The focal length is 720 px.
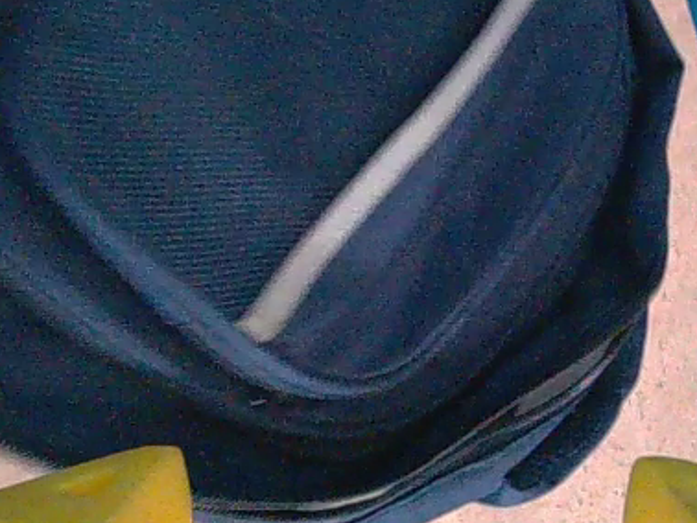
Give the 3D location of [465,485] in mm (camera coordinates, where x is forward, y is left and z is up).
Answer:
(252, -41, -78)

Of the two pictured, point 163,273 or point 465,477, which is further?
point 465,477

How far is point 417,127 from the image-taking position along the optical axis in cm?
23.7

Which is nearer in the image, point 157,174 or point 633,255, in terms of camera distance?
point 157,174

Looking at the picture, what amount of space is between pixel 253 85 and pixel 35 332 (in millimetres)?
91

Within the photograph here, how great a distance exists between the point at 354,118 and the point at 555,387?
121 mm

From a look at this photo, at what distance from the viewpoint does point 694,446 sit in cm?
43.3

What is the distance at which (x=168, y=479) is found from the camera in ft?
0.295

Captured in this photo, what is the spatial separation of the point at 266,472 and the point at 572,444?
0.413ft

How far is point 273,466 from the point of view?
22.1 cm

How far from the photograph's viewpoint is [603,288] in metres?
0.280

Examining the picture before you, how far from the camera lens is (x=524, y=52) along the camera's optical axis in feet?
0.868

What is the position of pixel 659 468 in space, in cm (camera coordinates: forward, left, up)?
(8.3, -3.7, -2.4)

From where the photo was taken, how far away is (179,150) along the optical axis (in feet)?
0.650

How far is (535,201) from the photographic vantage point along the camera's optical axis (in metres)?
0.259

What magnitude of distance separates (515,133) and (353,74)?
0.222ft

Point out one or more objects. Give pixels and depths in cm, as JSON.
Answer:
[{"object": "navy fabric backpack", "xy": [305, 120], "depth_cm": 22.0}]
